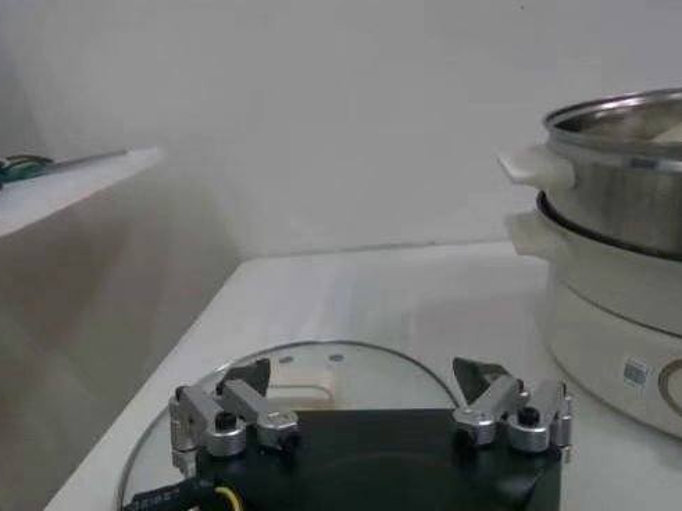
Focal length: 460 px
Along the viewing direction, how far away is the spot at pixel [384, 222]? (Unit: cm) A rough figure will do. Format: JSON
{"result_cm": 73}
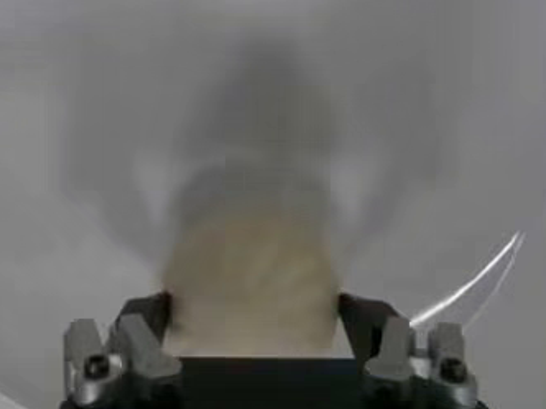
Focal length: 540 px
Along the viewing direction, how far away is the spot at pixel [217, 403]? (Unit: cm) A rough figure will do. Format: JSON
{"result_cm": 15}
